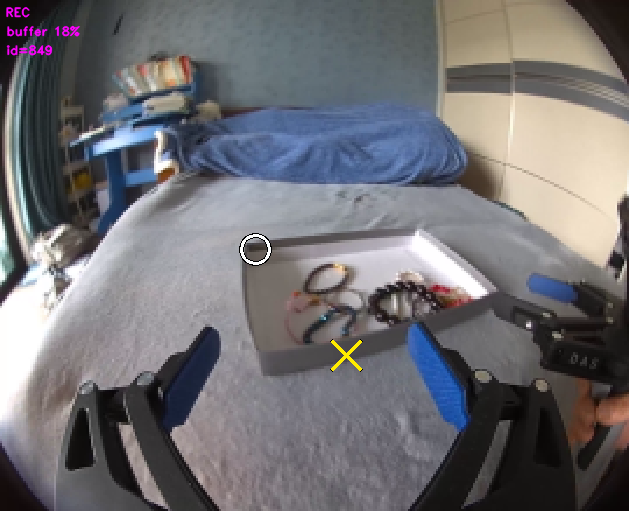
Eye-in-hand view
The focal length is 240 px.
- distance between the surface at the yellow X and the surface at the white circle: 19.7 cm
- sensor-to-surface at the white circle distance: 33.2 cm
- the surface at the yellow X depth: 20.2 cm
